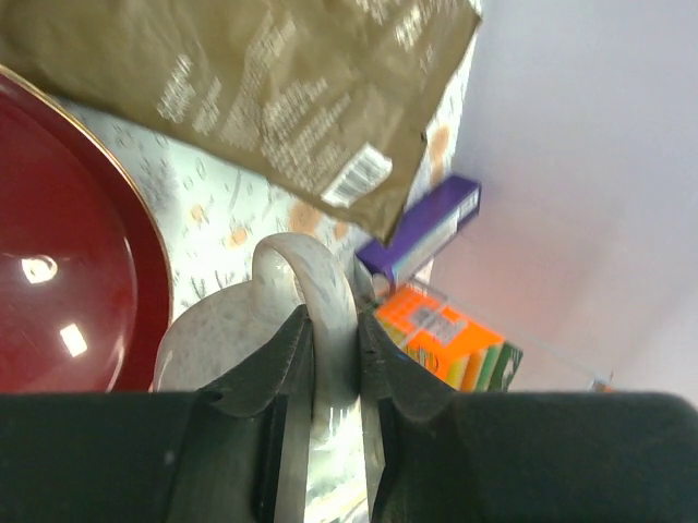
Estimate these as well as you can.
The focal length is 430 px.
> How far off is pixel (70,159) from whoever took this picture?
201 millimeters
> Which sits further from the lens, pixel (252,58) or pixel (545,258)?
pixel (545,258)
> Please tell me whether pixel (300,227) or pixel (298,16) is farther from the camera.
pixel (300,227)
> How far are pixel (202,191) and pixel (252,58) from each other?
88 millimeters
